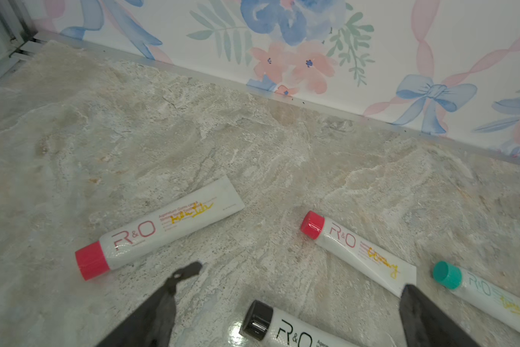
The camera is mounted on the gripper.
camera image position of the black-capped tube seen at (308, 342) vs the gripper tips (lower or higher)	lower
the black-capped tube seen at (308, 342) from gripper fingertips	0.182 metres
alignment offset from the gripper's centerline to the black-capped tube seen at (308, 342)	right: 0.016 metres, down: 0.167 metres
